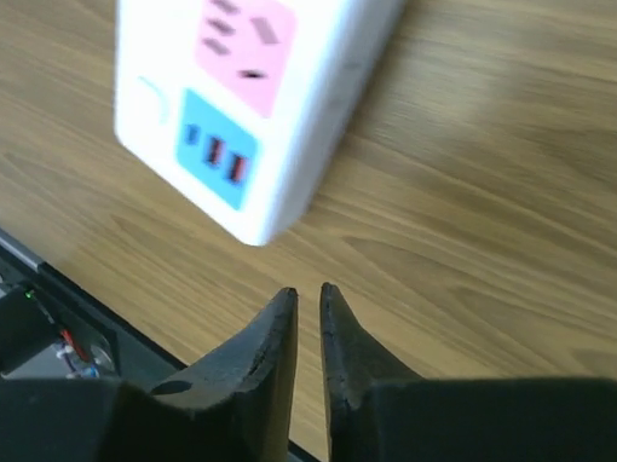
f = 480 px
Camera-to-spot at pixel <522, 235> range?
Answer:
14.4cm
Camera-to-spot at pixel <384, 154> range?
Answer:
15.9cm
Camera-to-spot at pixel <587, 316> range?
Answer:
14.4cm
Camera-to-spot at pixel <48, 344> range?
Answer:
45.0cm
